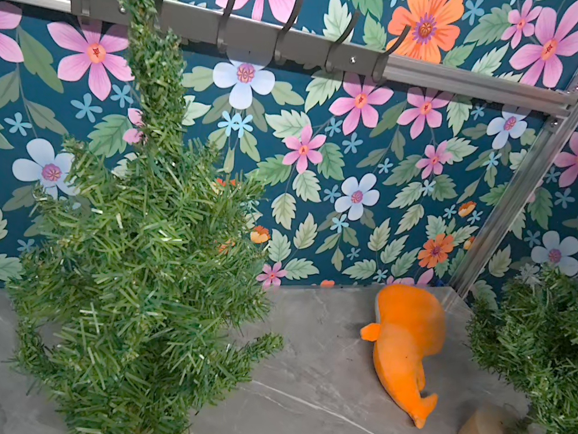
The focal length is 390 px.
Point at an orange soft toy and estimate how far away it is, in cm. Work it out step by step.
Position in the image: (408, 329)
Edges: (395, 401), (408, 286)
Span in the image = sqrt((408 - 395)^2 + (401 - 286)^2) = 116 px
True span ≈ 18.3 cm
Depth = focal length * true span / span in the image = 390 * 18.3 / 116 = 61.5 cm
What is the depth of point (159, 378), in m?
0.309
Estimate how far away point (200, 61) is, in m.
0.509
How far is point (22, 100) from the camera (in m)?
0.480
